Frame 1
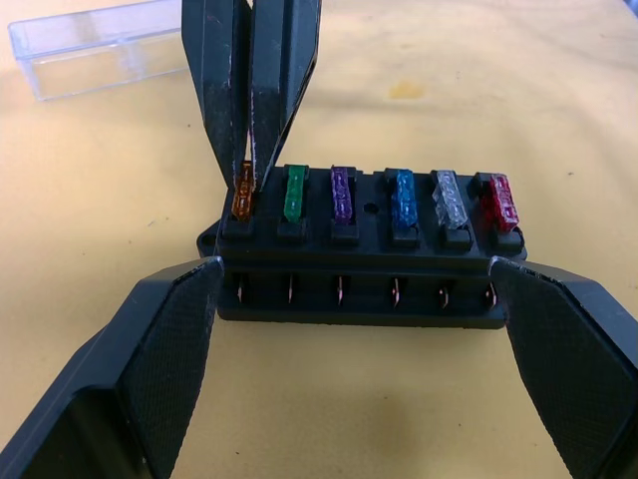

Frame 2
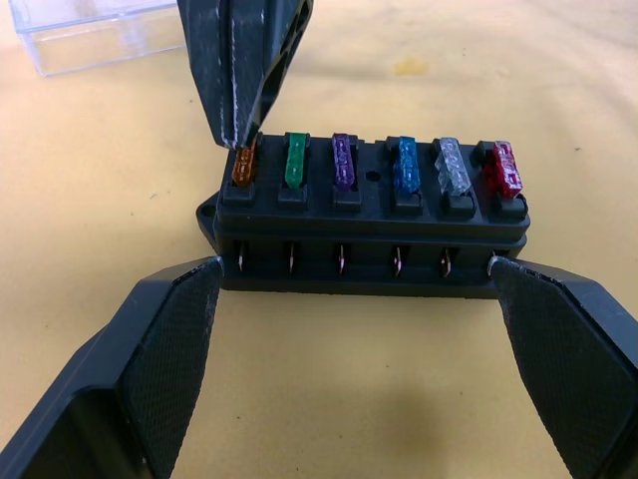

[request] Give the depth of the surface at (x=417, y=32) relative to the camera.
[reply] 23.5cm.
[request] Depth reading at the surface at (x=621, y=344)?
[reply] 6.0cm.
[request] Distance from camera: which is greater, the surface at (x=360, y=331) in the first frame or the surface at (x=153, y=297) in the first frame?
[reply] The surface at (x=360, y=331) in the first frame.
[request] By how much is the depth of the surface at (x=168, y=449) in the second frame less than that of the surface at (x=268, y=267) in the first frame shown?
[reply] 4.7cm.
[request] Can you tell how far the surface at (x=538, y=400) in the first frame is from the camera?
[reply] 7.8cm.
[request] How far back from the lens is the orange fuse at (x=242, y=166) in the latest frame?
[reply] 11.6cm.
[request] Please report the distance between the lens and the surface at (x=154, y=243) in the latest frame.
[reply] 13.8cm.
